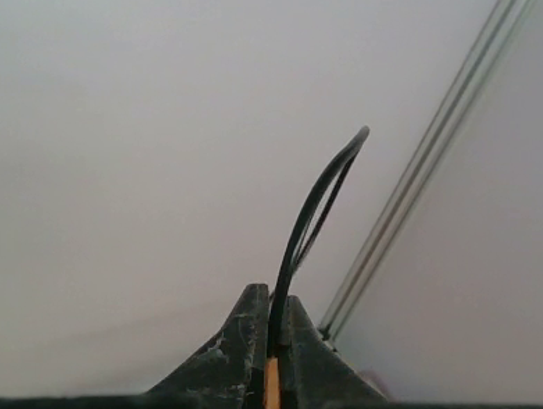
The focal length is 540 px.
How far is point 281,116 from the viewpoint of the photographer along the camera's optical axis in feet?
1.993

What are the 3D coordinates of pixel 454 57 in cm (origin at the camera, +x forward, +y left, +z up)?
(76.8, -25.7, 20.4)

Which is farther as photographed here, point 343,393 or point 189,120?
point 189,120

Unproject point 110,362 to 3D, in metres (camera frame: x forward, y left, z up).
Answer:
(0.667, 0.201, -0.197)

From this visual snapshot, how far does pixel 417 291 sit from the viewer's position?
2.949 ft

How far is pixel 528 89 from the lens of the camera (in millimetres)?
754

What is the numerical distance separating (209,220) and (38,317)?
0.210 metres

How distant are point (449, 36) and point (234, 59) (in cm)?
35.1

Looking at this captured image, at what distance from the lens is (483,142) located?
2.639 ft

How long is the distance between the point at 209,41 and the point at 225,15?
0.026m

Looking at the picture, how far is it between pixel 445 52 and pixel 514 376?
1.574 ft

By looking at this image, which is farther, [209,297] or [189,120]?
[209,297]

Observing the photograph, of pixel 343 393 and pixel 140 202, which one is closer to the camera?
pixel 343 393

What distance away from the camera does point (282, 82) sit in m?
0.580

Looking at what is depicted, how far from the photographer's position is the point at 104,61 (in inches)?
17.22

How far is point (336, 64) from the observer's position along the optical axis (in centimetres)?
61.8

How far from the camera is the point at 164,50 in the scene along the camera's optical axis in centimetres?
46.6

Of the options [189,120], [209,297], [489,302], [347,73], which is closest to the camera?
[189,120]

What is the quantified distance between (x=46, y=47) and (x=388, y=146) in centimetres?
51.5

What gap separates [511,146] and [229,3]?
0.488m

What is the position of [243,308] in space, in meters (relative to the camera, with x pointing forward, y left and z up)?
(0.126, 0.006, -0.024)

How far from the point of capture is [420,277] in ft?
2.930

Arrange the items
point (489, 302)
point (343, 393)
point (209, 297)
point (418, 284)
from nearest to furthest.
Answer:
point (343, 393) < point (209, 297) < point (489, 302) < point (418, 284)
